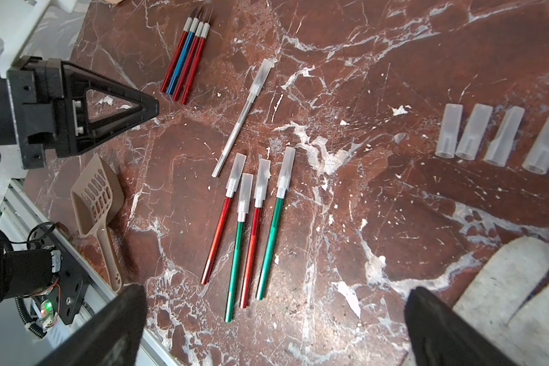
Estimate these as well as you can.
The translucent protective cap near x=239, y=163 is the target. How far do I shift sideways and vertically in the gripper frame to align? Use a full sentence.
In the gripper's frame, pointing the fingers straight at the translucent protective cap near x=239, y=163 calls for a shift of 41 millimetres to the left and 63 millimetres down.
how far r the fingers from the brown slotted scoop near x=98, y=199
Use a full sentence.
The brown slotted scoop near x=98, y=199 sits 437 millimetres from the gripper's fingertips.
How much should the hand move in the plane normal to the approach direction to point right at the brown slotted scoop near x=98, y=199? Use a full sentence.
In gripper coordinates, pointing the fingers straight at the brown slotted scoop near x=98, y=199 calls for a shift of 286 millimetres to the left and 175 millimetres down.
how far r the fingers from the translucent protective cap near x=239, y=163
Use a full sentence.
The translucent protective cap near x=239, y=163 sits 212 millimetres from the gripper's fingertips.
